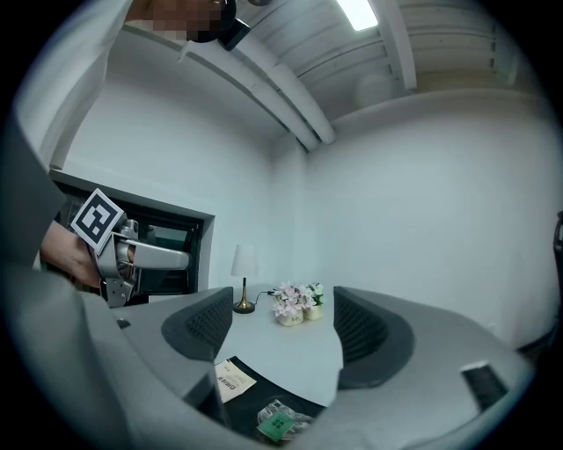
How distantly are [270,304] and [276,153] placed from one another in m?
1.623

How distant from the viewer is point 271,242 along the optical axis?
1.333m

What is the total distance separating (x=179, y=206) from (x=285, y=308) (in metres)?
0.932

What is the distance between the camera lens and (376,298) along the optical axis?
0.198 ft

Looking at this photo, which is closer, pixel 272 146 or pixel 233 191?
pixel 233 191

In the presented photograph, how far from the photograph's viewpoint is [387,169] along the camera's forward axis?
0.899 meters

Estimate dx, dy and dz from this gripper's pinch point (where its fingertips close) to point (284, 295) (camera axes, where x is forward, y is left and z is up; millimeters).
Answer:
(433, -13, -270)

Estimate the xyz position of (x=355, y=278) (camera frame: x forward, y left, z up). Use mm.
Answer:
(952, -591, -453)

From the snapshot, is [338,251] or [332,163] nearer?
[338,251]

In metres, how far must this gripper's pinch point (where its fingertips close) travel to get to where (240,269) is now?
0.611

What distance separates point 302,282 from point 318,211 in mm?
702

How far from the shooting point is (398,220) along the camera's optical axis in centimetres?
81.2

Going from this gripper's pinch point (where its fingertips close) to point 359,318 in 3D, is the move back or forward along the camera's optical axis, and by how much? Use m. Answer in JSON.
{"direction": "back", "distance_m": 0.049}

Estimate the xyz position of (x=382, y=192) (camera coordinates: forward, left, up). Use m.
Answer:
(0.919, -0.808, 0.250)

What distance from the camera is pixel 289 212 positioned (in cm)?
126.1

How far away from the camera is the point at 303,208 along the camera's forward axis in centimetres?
128.6

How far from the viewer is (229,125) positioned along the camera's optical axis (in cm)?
113.5

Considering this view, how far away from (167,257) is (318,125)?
151.6 centimetres

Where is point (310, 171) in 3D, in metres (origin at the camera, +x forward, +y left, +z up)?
(1.445, -0.319, 0.584)

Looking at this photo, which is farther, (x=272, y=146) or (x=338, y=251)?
(x=272, y=146)

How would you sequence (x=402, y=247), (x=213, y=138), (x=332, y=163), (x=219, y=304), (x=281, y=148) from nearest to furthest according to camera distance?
1. (x=219, y=304)
2. (x=402, y=247)
3. (x=213, y=138)
4. (x=332, y=163)
5. (x=281, y=148)

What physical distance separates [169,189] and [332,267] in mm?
1425

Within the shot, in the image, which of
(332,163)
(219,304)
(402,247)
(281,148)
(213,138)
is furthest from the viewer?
(281,148)

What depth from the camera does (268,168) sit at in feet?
4.996

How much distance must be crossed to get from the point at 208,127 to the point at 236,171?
1.642 feet

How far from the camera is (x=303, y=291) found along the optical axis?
55.1 centimetres

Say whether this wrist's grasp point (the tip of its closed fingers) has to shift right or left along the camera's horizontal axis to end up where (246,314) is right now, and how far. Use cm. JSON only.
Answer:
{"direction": "left", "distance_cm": 18.3}
